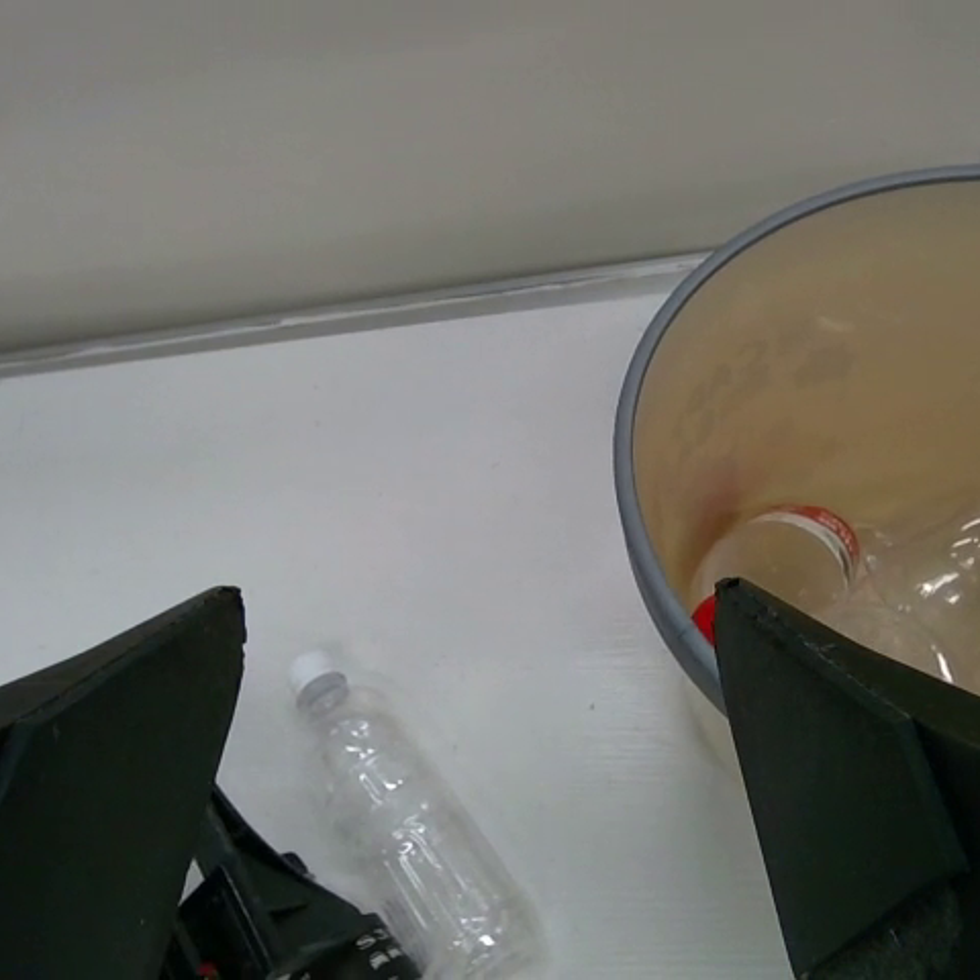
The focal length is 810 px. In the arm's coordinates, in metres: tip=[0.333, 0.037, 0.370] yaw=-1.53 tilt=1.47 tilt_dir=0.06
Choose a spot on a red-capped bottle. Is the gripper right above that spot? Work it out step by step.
Red-capped bottle: at (778, 562)
Where the gripper would land: (647, 881)
Gap right in the image ≈ 0.085 m
Gap up in the image ≈ 0.115 m
Image right, in the arm's axes = (cos(yaw), sin(yaw)) = (cos(-1.53), sin(-1.53)) = (0.041, -0.999)
Image up, in the arm's axes = (-sin(yaw), cos(yaw)) = (0.999, 0.041)
Move = gap right · image right + gap up · image up = 0.085 · (0.041, -0.999) + 0.115 · (0.999, 0.041) = (0.118, -0.080) m
Goal = tip + move = (0.333, 0.037) + (0.118, -0.080) = (0.451, -0.043) m
Length of the move = √(0.118² + (-0.080)²) = 0.143 m
Lined up (within 0.02 m)? 0.143 ≥ 0.02, so no
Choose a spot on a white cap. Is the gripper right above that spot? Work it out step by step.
White cap: at (317, 670)
Where the gripper would land: (647, 881)
Gap right in the image ≈ -0.181 m
Gap up in the image ≈ 0.118 m
Image right, in the arm's axes = (cos(yaw), sin(yaw)) = (cos(-1.53), sin(-1.53)) = (0.041, -0.999)
Image up, in the arm's axes = (-sin(yaw), cos(yaw)) = (0.999, 0.041)
Move = gap right · image right + gap up · image up = -0.181 · (0.041, -0.999) + 0.118 · (0.999, 0.041) = (0.110, 0.186) m
Goal = tip + move = (0.333, 0.037) + (0.110, 0.186) = (0.443, 0.223) m
Length of the move = √(0.110² + 0.186²) = 0.216 m
Lined up (within 0.02 m)? 0.216 ≥ 0.02, so no
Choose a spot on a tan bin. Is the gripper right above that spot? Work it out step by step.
Tan bin: at (664, 407)
Where the gripper would land: (647, 881)
Gap right in the image ≈ 0.042 m
Gap up in the image ≈ 0.138 m
Image right, in the arm's axes = (cos(yaw), sin(yaw)) = (cos(-1.53), sin(-1.53)) = (0.041, -0.999)
Image up, in the arm's axes = (-sin(yaw), cos(yaw)) = (0.999, 0.041)
Move = gap right · image right + gap up · image up = 0.042 · (0.041, -0.999) + 0.138 · (0.999, 0.041) = (0.140, -0.036) m
Goal = tip + move = (0.333, 0.037) + (0.140, -0.036) = (0.473, 0.001) m
Length of the move = √(0.140² + (-0.036)²) = 0.145 m
Lined up (within 0.02 m)? 0.145 ≥ 0.02, so no
